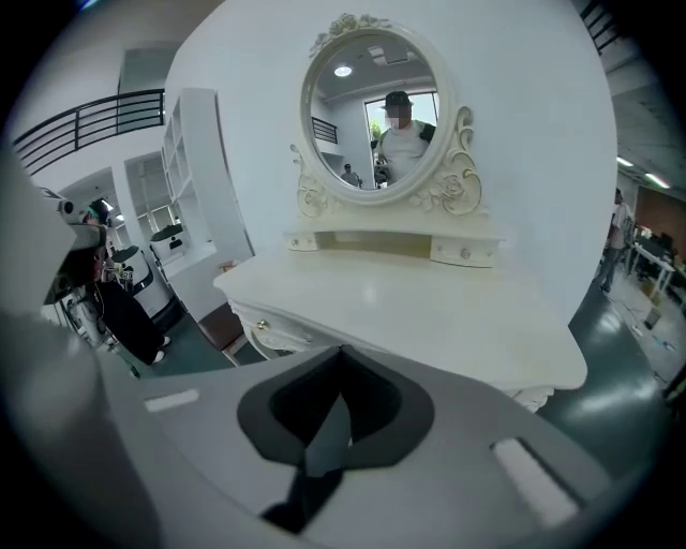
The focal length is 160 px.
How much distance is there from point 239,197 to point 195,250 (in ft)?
2.287

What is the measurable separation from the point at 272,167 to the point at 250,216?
432mm

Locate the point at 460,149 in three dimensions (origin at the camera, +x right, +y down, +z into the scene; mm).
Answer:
(318, -334, 324)

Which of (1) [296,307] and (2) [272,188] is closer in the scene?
(1) [296,307]

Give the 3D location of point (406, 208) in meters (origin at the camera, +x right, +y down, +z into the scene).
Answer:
(0.201, -0.201, 0.482)

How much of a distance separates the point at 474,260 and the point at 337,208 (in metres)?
0.489

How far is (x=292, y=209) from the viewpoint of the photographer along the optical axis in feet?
2.414

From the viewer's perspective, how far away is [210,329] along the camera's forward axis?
774mm

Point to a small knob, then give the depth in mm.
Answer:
(259, 323), 432 mm

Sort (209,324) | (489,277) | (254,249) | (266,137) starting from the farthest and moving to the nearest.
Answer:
(254,249), (209,324), (266,137), (489,277)

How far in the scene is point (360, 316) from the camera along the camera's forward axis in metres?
0.284

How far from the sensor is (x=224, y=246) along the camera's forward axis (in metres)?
0.963

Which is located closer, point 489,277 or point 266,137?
point 489,277

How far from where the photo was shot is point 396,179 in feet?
1.544

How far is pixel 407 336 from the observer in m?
0.229

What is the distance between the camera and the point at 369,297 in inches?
12.88

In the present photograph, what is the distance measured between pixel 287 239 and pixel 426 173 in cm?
54.6

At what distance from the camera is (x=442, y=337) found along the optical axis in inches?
8.44
